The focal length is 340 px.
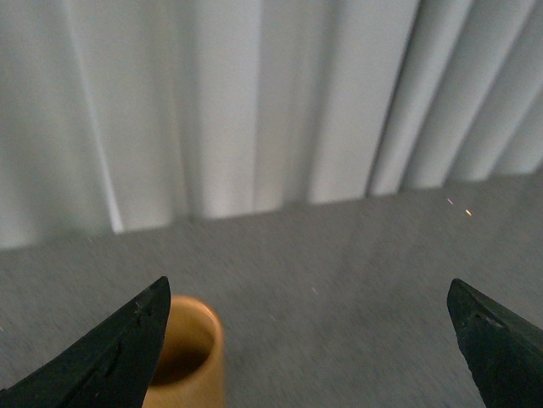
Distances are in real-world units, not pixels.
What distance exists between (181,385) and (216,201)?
1.175 ft

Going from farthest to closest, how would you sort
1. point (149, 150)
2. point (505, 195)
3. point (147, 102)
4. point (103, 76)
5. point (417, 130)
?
point (505, 195) > point (417, 130) > point (149, 150) > point (147, 102) > point (103, 76)

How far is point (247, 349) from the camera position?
15.46 inches

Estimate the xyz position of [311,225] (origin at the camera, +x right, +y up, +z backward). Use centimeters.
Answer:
(6.8, -3.0, -58.4)

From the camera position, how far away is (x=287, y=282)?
479 mm

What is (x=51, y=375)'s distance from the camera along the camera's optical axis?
0.204 ft

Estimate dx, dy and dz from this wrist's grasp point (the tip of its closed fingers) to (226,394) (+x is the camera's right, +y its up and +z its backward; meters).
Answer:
(-0.055, -0.172, -0.250)

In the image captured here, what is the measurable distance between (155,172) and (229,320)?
0.759ft

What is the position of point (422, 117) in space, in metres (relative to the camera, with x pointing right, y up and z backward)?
(0.255, 0.154, -0.572)

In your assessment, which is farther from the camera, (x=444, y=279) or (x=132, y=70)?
(x=444, y=279)

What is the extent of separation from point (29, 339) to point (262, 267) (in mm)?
294

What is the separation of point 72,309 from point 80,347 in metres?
0.41

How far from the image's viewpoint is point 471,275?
52.2cm

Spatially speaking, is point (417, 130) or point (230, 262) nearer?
point (230, 262)

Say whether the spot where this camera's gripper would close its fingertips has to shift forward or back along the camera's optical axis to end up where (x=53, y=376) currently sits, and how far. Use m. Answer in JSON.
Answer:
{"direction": "back", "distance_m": 0.038}

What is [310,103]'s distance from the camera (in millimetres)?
518

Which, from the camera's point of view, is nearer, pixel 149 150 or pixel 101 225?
pixel 149 150

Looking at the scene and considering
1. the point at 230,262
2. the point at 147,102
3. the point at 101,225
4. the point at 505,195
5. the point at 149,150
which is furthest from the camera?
the point at 505,195

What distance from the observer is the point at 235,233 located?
0.55m

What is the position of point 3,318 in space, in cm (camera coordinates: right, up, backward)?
(-32.0, -13.1, -39.9)

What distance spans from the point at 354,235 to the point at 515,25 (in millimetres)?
405

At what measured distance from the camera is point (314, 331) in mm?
419

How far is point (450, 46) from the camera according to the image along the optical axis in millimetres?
506

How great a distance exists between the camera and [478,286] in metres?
0.51

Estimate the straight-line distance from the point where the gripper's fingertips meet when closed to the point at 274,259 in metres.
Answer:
0.41

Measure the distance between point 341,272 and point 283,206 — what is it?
0.572 ft

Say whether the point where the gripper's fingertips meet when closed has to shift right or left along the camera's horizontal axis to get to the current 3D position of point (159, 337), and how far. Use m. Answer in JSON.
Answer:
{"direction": "left", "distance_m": 0.039}
